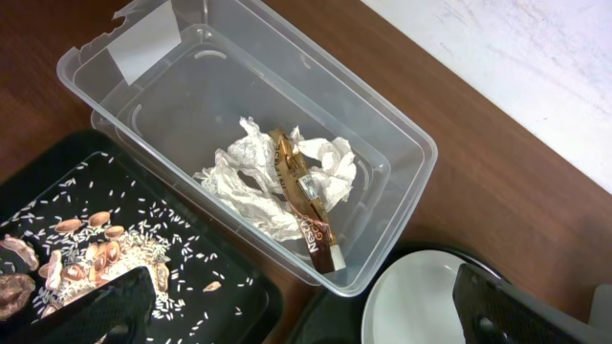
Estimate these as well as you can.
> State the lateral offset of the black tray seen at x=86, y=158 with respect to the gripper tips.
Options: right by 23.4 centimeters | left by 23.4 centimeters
left by 23.4 centimeters
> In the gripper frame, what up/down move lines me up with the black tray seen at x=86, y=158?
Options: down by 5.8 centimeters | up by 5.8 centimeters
down by 5.8 centimeters
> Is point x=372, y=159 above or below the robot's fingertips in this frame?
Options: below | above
above
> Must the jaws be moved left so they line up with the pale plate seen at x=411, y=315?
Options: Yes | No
No
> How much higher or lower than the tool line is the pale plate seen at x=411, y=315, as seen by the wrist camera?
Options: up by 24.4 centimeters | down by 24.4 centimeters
down by 24.4 centimeters
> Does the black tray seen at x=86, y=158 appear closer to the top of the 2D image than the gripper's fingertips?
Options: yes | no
yes
